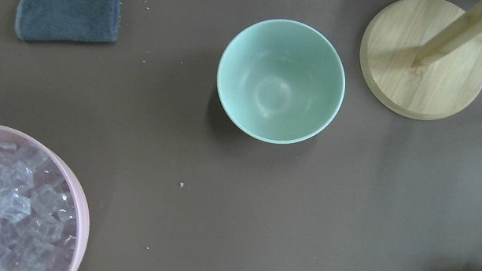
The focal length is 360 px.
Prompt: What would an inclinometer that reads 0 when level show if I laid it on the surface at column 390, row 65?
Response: 1 degree.

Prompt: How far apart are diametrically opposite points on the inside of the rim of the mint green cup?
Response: 12.4 centimetres.

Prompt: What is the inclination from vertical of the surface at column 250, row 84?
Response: 65 degrees.

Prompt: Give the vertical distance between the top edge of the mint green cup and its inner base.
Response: 4.8 centimetres.

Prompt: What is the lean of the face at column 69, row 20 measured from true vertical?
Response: 85 degrees.

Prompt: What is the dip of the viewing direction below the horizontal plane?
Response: 82 degrees.

